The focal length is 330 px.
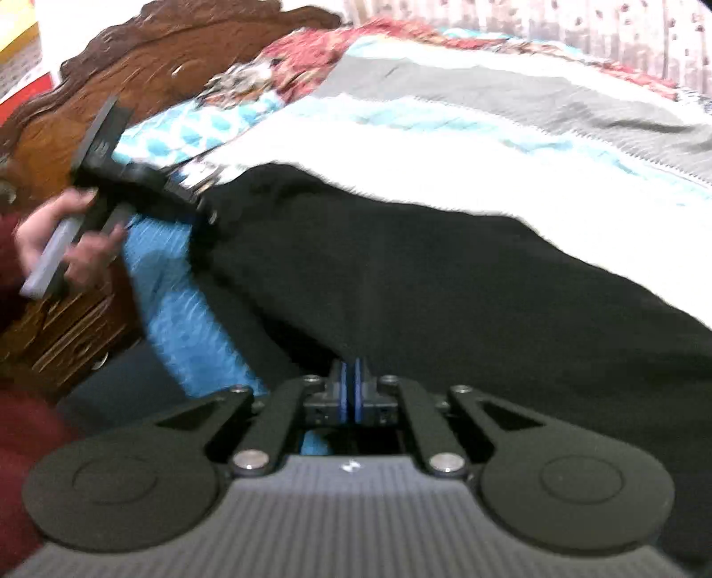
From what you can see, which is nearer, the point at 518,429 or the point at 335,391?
the point at 518,429

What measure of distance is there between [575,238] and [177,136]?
0.758 meters

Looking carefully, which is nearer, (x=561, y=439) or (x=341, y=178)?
(x=561, y=439)

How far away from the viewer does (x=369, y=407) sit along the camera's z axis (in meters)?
0.095

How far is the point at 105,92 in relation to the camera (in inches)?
26.22

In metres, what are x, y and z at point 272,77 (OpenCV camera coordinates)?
(-0.204, -0.565, 0.747)

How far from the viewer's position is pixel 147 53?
0.698m

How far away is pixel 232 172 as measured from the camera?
49.5 centimetres

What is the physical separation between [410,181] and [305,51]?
2.578 feet

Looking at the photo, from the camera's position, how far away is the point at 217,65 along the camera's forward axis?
2.849 ft

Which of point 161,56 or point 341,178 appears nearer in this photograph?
point 341,178

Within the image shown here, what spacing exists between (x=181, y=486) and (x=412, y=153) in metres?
0.441

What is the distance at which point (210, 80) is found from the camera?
0.843m

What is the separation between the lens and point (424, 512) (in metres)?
0.043

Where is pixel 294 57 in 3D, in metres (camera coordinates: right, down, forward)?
(-0.155, -0.666, 0.784)

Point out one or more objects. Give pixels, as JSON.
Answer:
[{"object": "black pants", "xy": [445, 285]}]

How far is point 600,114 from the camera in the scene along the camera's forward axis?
0.391 meters

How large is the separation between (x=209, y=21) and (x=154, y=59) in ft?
0.769
